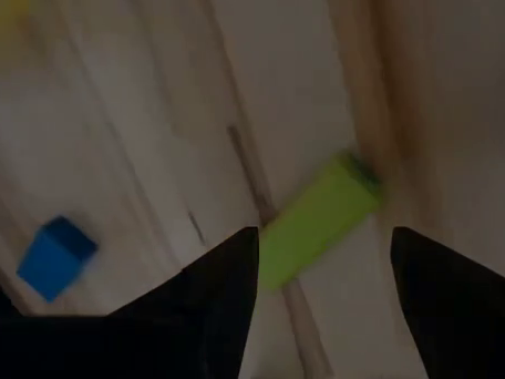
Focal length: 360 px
Suppose a depth sensor read the small blue cube at 54,258 as exactly as far away as the light green bar, and the reading for the light green bar was accurate. Was the reading for the small blue cube at 54,258 too low or too high?

too low

Held up as a printed transparency and seen from its reverse side, which side of the light green bar would the small blue cube at 54,258 be on, right or left?

right

If paper is unrolled rightward across the image from beyond both, which of the light green bar or the small blue cube at 54,258 vanishes under it second?

the light green bar

